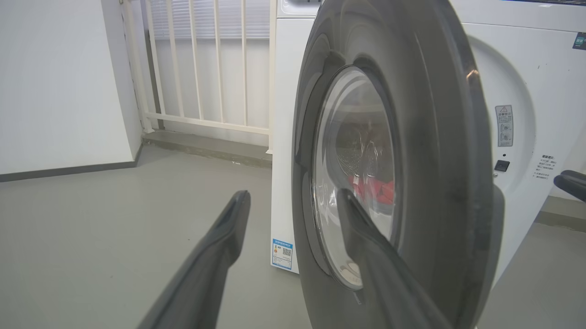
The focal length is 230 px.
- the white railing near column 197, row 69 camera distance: 133 cm
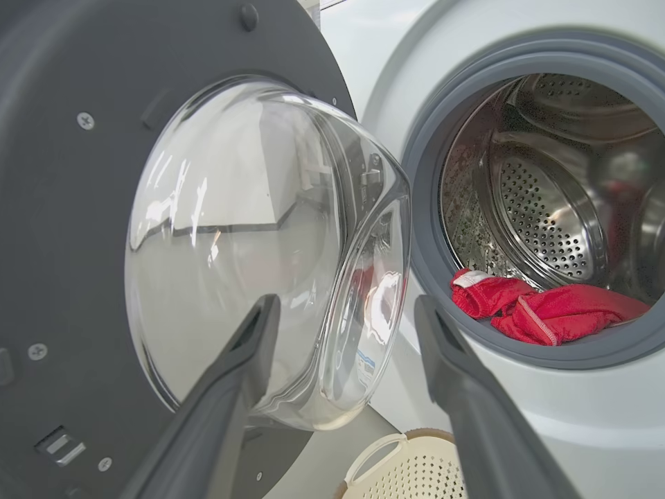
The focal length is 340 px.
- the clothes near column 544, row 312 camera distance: 41 cm
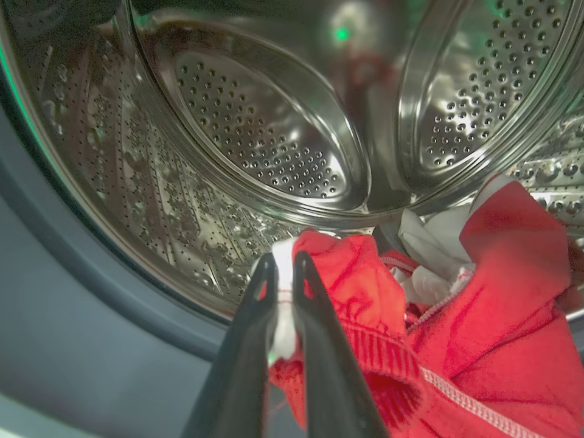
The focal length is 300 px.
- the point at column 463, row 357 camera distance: 15 cm
